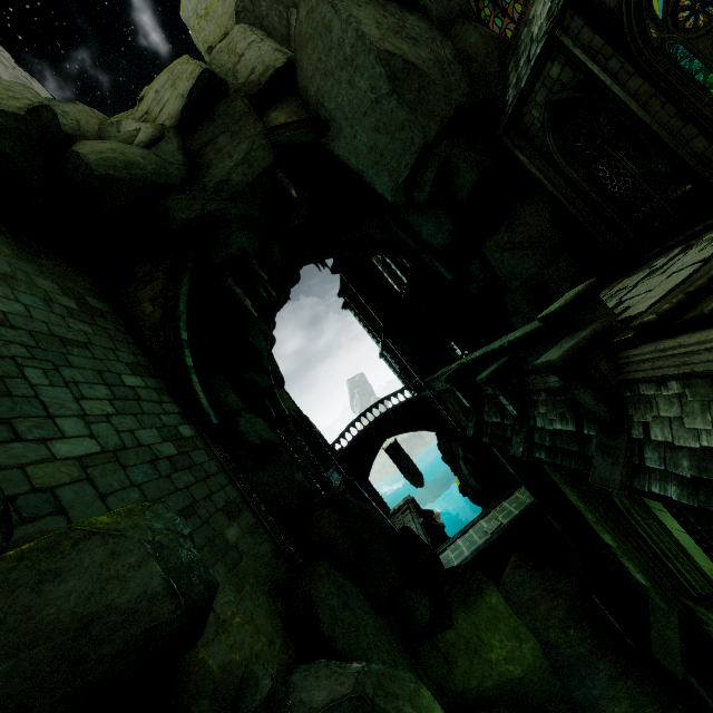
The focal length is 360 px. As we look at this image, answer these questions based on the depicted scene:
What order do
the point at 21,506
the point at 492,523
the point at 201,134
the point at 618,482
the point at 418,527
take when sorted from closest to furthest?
the point at 21,506 → the point at 618,482 → the point at 201,134 → the point at 492,523 → the point at 418,527

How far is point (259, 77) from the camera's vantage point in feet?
40.5

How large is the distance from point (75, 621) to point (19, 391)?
4687 mm

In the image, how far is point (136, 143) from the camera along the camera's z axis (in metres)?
11.2

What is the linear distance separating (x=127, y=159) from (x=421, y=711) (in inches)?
611

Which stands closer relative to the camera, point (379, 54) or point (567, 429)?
point (567, 429)

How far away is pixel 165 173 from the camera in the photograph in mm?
11273

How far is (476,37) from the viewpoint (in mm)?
10938

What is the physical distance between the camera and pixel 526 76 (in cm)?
930

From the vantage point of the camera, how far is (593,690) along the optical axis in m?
13.1

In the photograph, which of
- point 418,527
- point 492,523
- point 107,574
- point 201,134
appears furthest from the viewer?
point 418,527

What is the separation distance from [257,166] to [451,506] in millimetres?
41140

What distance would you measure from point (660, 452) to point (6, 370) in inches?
433

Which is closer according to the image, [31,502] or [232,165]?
[31,502]

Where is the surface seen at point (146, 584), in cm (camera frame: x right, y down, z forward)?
(-215, 233, 365)

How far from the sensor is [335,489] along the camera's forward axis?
2125 centimetres

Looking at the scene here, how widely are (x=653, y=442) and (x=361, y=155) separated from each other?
11.8m

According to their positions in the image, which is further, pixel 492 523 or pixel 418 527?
pixel 418 527

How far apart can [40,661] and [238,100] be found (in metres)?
14.7

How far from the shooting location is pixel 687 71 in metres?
6.78

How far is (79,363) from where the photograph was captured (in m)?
8.18

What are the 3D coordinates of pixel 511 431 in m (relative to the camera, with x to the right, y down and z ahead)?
(4.96, 2.40, 11.38)

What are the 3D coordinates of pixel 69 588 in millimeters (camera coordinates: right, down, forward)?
(-2802, 2269, 3482)
